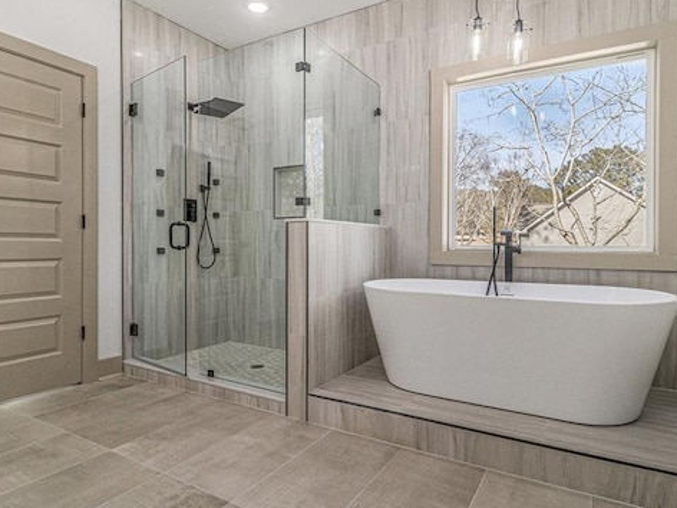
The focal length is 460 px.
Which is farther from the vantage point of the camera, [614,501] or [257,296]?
[257,296]

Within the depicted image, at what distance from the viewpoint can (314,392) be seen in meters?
2.47

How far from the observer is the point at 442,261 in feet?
10.4

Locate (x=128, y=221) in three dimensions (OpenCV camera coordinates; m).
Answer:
(-1.58, -0.24, 3.38)

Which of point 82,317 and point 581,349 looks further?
point 82,317

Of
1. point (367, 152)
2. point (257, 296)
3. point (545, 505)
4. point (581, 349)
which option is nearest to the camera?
point (545, 505)

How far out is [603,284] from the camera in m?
2.77

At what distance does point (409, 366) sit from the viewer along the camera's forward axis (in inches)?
98.1

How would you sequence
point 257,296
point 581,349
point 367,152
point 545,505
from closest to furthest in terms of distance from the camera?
1. point 545,505
2. point 581,349
3. point 257,296
4. point 367,152

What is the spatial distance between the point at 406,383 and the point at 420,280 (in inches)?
30.0

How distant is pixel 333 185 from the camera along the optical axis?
9.42 feet

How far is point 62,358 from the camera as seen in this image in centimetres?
294

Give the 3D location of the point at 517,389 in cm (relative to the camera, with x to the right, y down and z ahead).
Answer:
(84, 64, 222)

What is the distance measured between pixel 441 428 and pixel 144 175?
2627mm

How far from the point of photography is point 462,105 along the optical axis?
3.25 m

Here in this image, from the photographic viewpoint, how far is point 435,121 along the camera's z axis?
3192 mm

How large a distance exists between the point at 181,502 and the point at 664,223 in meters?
2.75

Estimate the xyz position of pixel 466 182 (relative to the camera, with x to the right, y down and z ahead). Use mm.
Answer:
(889, -495, 3243)

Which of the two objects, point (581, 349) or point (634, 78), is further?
point (634, 78)

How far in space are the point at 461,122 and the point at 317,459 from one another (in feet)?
7.86

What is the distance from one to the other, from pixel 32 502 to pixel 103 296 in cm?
178

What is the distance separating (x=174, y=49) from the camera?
3.69 metres

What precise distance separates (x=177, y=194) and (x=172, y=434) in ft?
5.17
